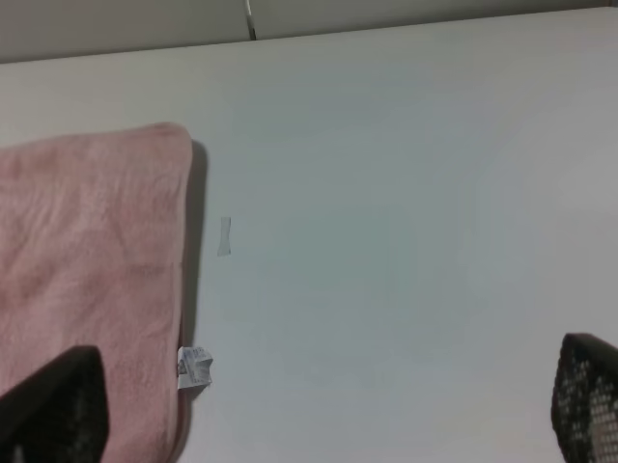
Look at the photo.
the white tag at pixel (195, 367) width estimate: 2.2 cm
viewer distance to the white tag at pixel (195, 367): 40.0 cm
